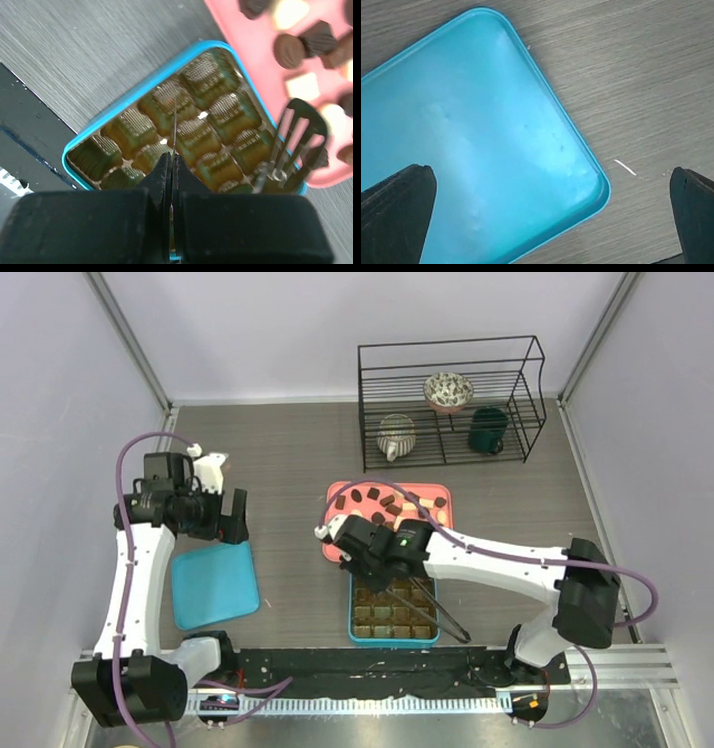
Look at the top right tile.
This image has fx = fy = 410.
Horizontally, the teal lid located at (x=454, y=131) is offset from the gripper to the left.
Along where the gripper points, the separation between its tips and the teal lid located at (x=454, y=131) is 4.4in.
